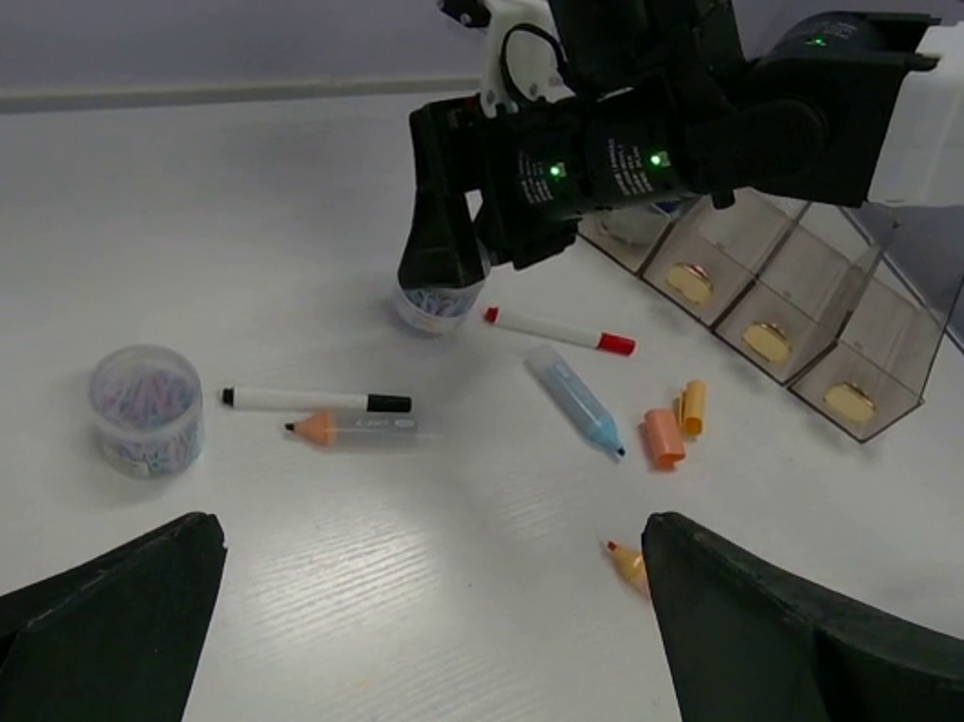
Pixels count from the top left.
> Lateral offset direction of the red-capped white pen relative to the TCP: left or right?
The red-capped white pen lies to the gripper's right.
> What distance is the red-capped white pen from the camera at in meters?
The red-capped white pen has a depth from the camera of 0.549 m.
